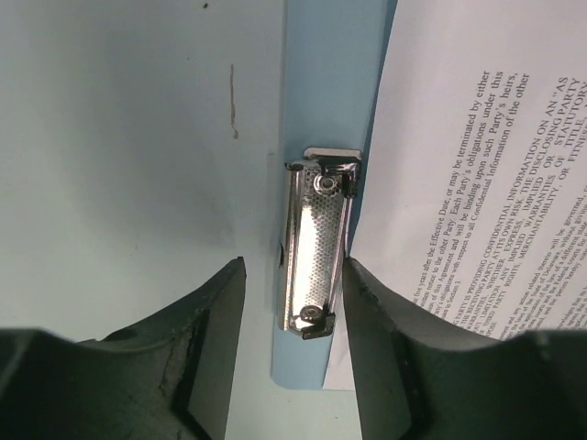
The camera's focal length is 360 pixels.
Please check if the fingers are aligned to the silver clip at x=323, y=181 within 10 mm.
no
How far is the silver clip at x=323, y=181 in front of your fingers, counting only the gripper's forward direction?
0.021 m or so.
